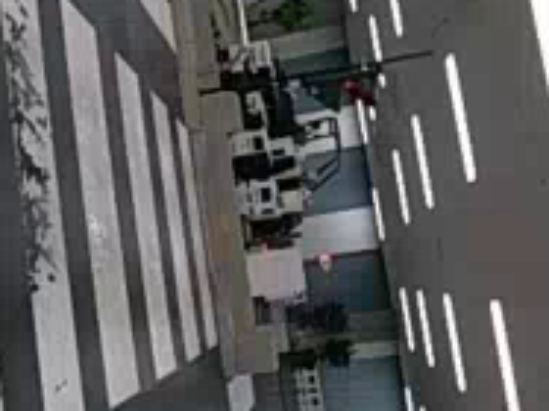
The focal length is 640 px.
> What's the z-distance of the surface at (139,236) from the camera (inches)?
165.1
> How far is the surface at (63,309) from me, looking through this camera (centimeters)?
273.2
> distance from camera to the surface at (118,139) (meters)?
4.026
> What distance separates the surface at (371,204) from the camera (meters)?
15.689
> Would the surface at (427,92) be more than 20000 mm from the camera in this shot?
nope
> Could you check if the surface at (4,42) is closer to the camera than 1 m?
nope
